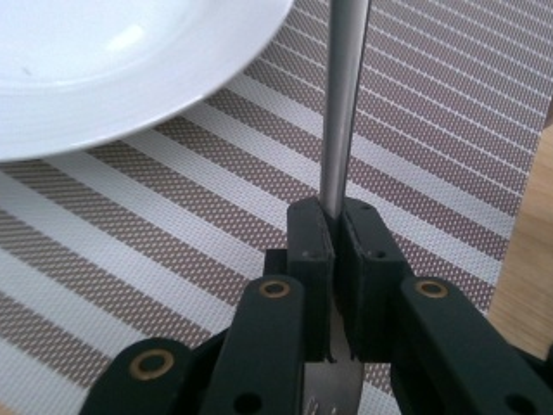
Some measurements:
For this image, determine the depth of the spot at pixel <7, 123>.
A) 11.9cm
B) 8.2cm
A)
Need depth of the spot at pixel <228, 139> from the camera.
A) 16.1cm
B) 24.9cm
A)
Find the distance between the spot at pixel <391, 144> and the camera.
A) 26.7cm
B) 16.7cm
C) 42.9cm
B)
